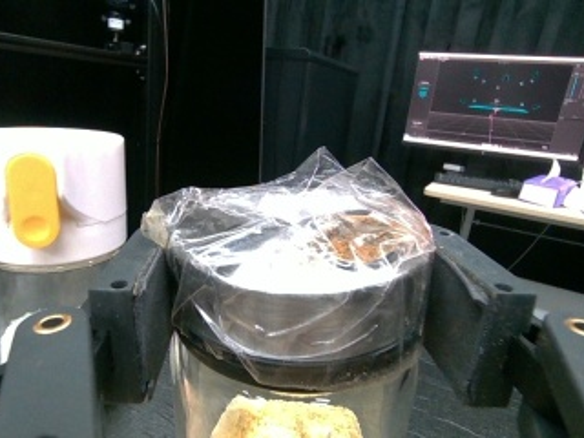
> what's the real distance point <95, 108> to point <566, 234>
1.75 metres
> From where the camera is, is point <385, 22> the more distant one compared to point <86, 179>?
Yes
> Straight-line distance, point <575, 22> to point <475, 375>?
1.97 metres
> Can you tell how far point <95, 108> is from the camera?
1.22 metres
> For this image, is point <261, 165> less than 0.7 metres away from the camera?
No
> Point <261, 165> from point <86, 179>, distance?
1.31 metres
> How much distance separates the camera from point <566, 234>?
1.58 metres
